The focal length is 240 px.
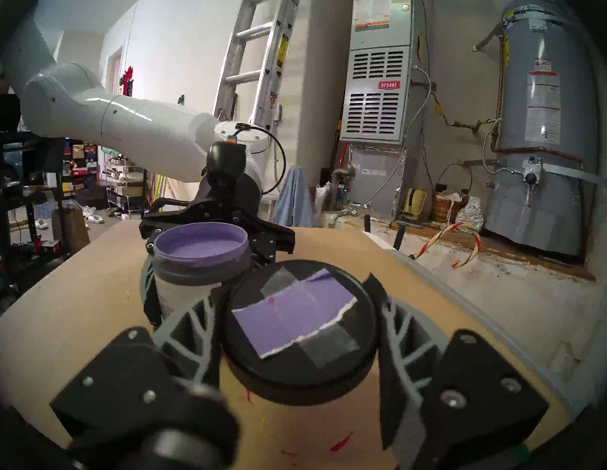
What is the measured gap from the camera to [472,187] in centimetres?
145.3

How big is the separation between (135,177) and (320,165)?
232.0cm

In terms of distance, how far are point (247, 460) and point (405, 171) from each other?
1.510m

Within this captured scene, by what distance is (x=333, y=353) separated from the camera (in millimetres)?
84

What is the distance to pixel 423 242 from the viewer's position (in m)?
1.157

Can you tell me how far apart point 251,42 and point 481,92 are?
165.6 centimetres

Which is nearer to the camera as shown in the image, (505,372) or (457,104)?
(505,372)

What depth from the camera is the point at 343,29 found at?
60.82 inches

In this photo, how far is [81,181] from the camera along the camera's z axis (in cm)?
344.5

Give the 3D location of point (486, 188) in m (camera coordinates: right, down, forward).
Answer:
(1.175, -0.294, 1.382)

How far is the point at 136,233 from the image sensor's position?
0.354 m

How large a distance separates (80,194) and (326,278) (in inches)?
183.35

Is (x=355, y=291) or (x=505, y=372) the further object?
(x=355, y=291)

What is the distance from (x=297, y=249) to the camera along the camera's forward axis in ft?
1.212

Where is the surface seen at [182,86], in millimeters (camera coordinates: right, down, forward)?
(-1182, -1454, 2070)

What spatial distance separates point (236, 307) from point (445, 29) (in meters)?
2.381

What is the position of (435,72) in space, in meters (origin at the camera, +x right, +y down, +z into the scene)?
(1.005, -1.229, 1.572)

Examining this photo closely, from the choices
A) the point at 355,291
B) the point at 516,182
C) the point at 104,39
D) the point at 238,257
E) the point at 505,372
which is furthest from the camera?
the point at 104,39

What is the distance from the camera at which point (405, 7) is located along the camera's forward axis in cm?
99.1

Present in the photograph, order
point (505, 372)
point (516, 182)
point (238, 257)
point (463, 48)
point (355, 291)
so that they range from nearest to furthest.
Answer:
point (505, 372) → point (355, 291) → point (238, 257) → point (516, 182) → point (463, 48)

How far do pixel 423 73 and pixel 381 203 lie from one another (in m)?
0.749

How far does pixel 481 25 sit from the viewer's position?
1.287 meters

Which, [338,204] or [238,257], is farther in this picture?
[338,204]
